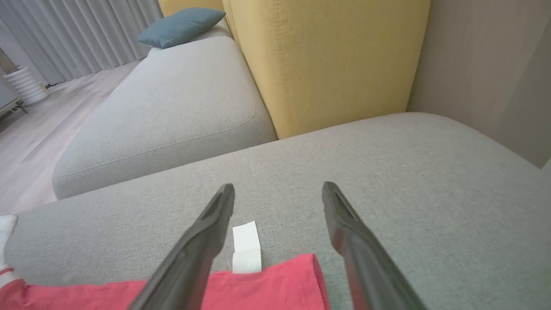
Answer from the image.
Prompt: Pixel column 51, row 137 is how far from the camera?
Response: Estimated at 155.8 cm.

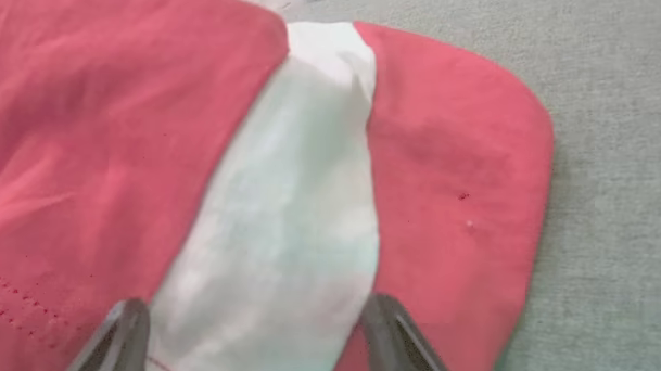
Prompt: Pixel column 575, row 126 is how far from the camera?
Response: Estimated at 19.0 cm.

